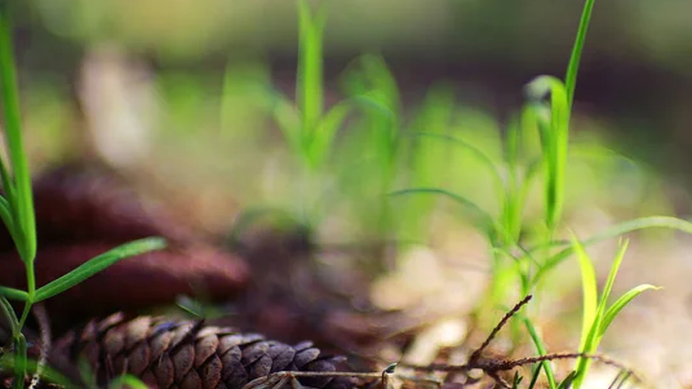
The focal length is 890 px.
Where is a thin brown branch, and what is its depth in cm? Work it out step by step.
Location: (497, 328)
Opposite edges: (469, 363), (528, 295)
Apparent size = √((528 − 469)² + (363 − 295)²) = 90 px
Physical size ≈ 3.1 cm
Distance = focal length × physical size ÷ apparent size = 890 × 3.1 ÷ 90 = 30.7 cm
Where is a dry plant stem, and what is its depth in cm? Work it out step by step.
Location: (515, 363)
Opposite edges: (402, 366), (631, 371)
Apparent size = √((631 − 402)² + (371 − 366)²) = 229 px
Physical size ≈ 7.8 cm
Distance = focal length × physical size ÷ apparent size = 890 × 7.8 ÷ 229 = 30.3 cm
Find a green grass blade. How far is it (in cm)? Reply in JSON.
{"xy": [14, 137], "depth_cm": 28.4}
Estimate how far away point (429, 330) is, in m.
0.42
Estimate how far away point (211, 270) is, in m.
0.41
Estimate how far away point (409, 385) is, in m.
0.33
